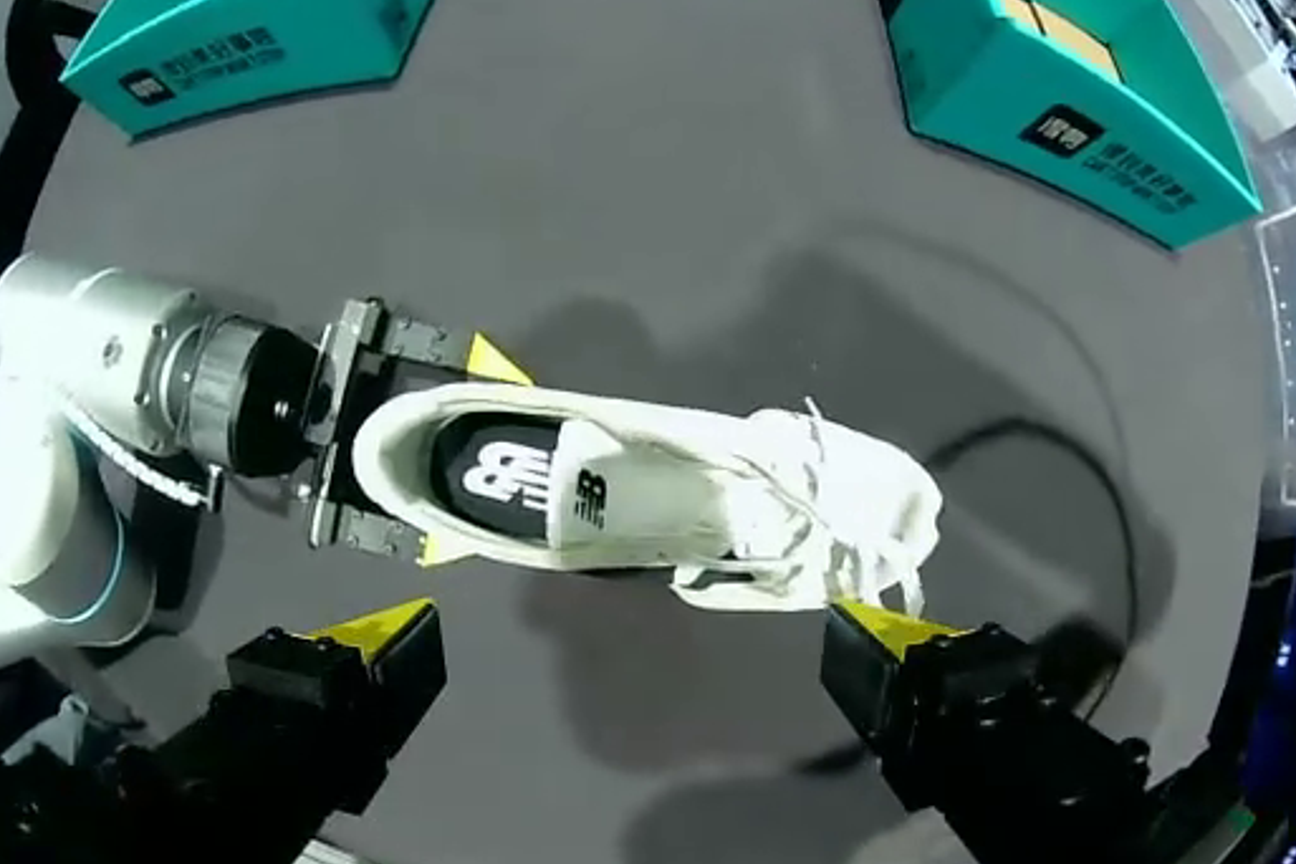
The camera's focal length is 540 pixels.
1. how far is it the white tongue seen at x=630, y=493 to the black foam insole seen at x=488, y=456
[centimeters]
8.6 cm.
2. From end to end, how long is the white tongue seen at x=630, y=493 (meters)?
0.072 m.
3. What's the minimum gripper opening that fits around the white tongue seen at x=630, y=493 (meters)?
0.043 m.
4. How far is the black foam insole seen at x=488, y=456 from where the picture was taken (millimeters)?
263 mm.
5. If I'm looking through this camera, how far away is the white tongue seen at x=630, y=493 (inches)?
8.5 in.
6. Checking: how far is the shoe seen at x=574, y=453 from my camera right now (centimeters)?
21.0 cm.
